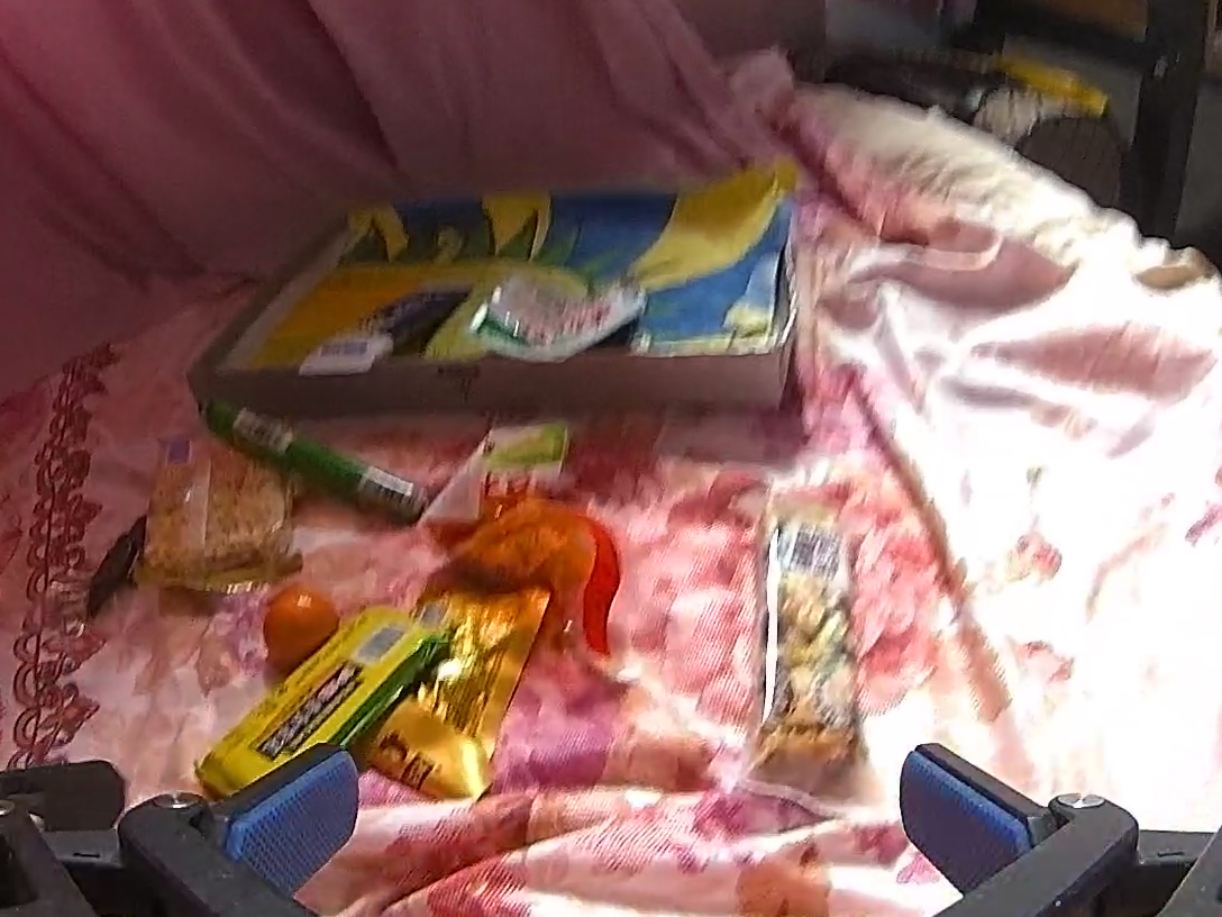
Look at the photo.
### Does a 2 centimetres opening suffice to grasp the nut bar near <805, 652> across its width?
Nope

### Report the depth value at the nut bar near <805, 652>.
Roughly 28.7 centimetres

